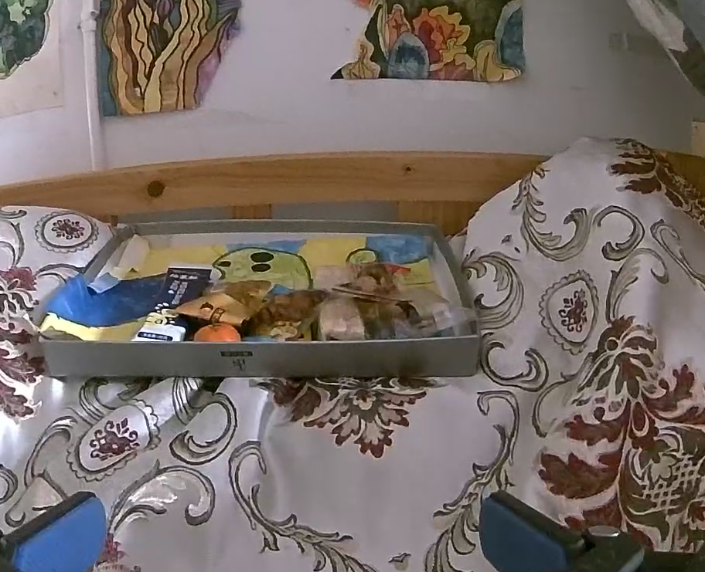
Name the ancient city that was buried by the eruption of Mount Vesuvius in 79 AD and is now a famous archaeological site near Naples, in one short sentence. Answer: The city was Pompeii.
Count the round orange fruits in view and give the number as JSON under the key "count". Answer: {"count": 1}
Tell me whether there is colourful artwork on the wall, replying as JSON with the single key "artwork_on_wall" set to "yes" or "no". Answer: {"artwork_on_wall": "yes"}
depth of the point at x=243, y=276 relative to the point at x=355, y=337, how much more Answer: Roughly 6.0 inches.
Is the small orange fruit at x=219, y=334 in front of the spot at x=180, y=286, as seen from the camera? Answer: Yes
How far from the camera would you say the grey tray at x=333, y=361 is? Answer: Roughly 16.9 inches from the viewpoint.
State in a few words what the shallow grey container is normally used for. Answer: Holding or carrying items
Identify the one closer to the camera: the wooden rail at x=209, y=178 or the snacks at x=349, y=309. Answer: The snacks are closer to the camera.
